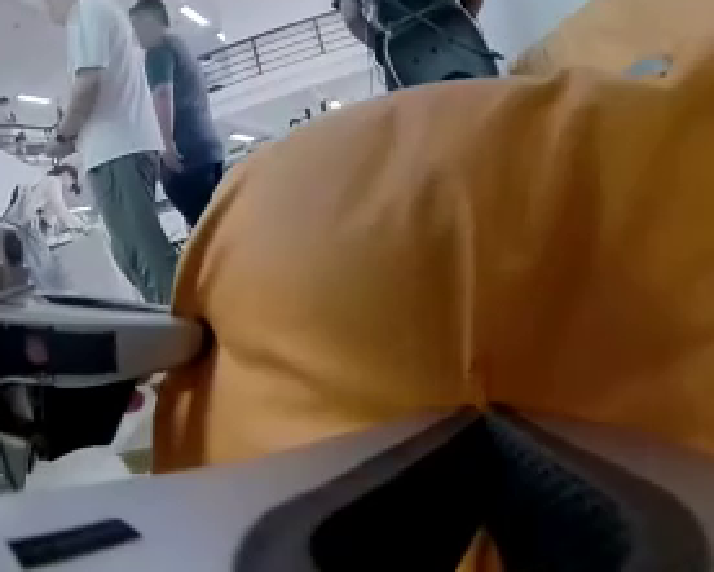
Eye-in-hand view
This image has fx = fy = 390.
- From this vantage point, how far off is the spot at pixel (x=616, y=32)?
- approx. 67 centimetres
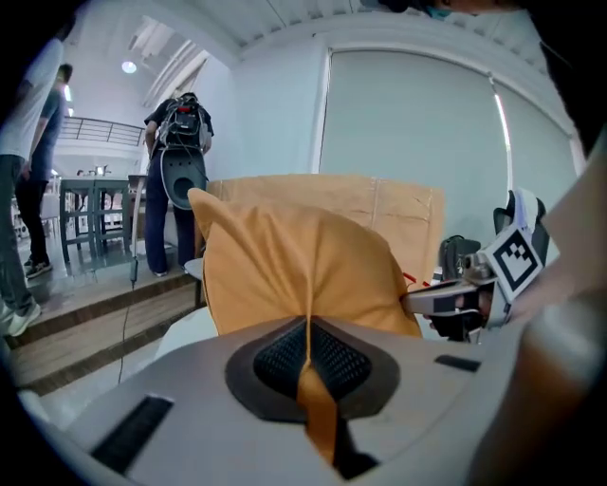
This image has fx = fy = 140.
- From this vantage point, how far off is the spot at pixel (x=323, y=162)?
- approx. 101 centimetres
